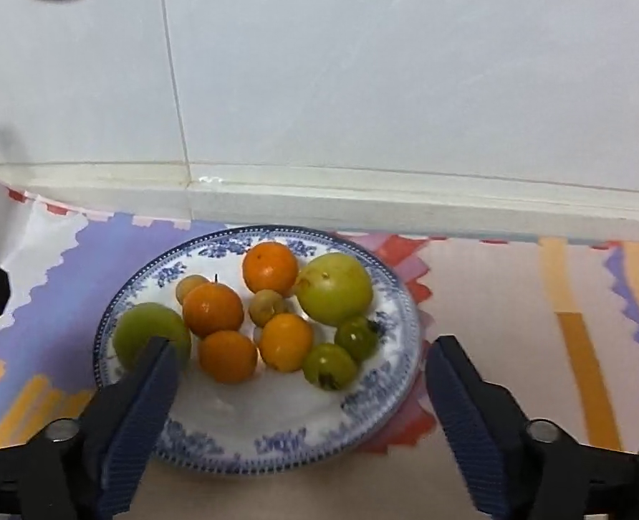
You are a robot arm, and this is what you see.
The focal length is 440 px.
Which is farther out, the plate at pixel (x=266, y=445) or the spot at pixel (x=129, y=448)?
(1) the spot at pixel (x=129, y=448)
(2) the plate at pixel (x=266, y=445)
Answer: 2
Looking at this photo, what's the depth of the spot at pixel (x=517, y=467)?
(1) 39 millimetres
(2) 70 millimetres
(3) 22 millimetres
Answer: 2
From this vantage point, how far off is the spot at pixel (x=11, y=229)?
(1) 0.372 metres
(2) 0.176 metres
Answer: 1
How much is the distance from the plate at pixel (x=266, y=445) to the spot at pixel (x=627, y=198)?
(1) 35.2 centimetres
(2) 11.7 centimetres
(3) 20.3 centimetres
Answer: 1
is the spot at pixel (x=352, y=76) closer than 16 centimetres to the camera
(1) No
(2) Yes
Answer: 1
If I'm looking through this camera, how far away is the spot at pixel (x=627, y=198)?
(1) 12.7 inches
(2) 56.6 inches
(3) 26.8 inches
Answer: 1
